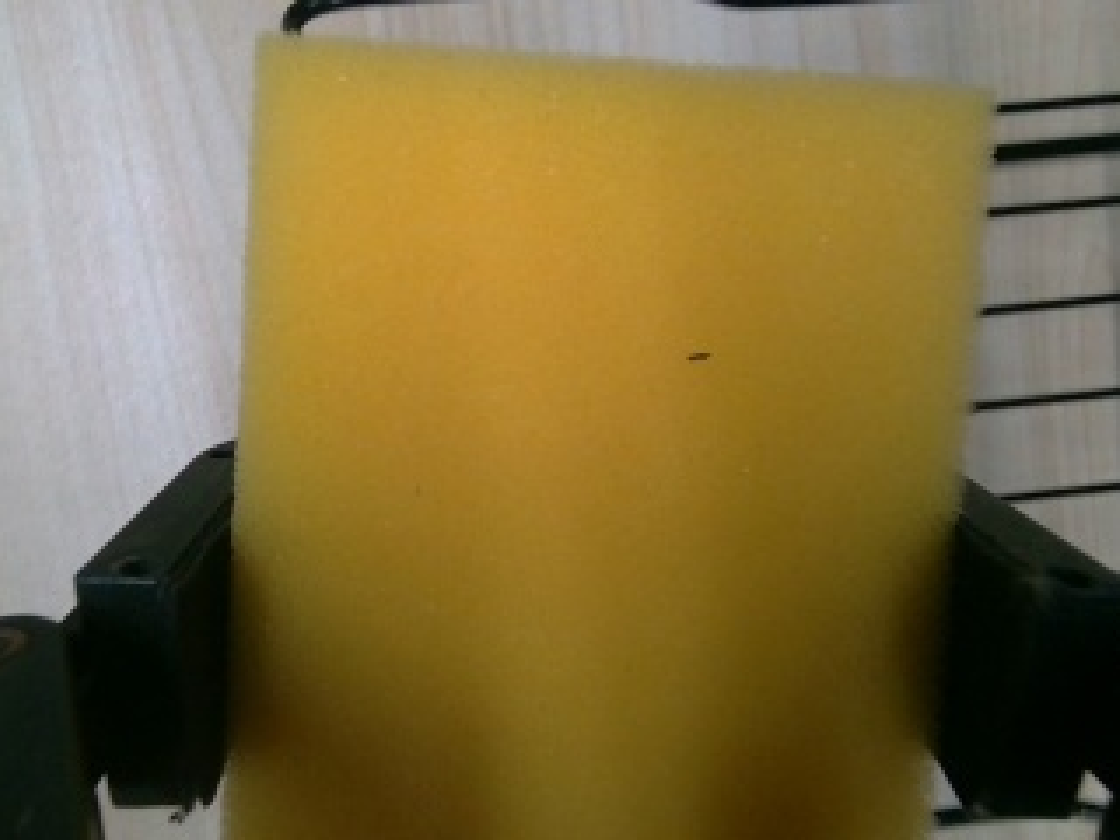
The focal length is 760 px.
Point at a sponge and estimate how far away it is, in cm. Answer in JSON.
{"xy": [600, 435], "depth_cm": 6.0}
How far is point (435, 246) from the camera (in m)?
0.06
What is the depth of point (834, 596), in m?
0.06
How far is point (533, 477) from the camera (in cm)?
6.0
